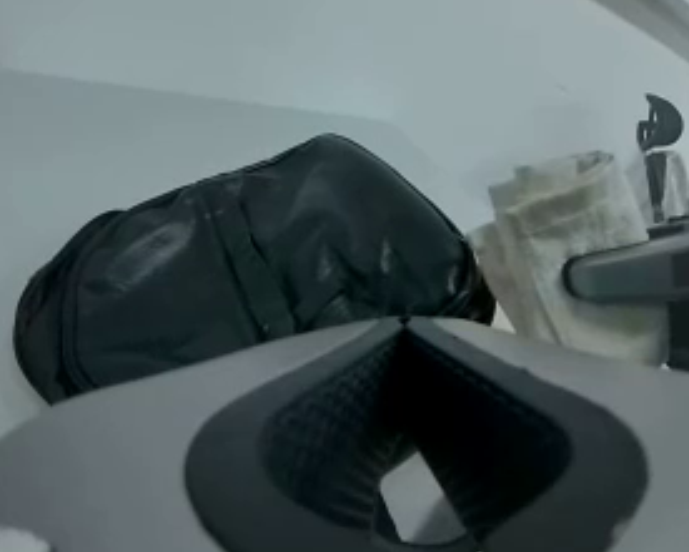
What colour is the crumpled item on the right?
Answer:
It is beige.
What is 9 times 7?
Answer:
It's 63
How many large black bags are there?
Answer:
Just one
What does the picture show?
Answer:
A dark, shiny bag lies on a pale surface beside a crumpled beige item, with part of a grey gripper in the foreground.
Is point (x=537, y=329) more remote from the camera than the backpack at (x=241, y=259)? True or false?
Answer:
False.
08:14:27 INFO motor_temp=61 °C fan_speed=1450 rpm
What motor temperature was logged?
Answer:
The logged motor temperature was 61 °C.
